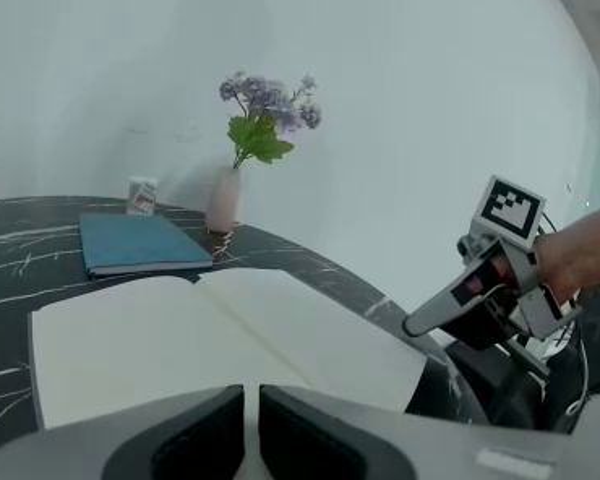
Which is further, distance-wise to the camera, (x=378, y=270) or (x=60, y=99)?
(x=378, y=270)

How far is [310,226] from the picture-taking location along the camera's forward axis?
690 mm

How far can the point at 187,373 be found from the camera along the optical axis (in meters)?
0.127

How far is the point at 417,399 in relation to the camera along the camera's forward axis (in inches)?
6.75

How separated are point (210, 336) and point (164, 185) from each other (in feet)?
1.791

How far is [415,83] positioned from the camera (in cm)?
64.9

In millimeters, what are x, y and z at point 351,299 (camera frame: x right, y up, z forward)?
(74, -83, 343)

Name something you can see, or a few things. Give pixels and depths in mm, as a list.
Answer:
- blue book (133,242): 273 mm

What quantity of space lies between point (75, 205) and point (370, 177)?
0.727 meters

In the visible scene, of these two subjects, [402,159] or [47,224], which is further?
[402,159]

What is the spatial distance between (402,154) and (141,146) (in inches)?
27.98

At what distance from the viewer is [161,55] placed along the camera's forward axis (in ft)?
1.563

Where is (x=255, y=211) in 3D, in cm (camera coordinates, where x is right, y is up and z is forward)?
(-11.7, 7.7, 64.4)

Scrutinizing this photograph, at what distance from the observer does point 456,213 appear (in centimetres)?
78.5

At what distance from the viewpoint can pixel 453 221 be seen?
2.591 feet

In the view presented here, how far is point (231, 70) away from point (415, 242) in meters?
0.725

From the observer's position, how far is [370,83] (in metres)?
0.624

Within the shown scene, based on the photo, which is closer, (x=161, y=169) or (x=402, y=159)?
(x=161, y=169)
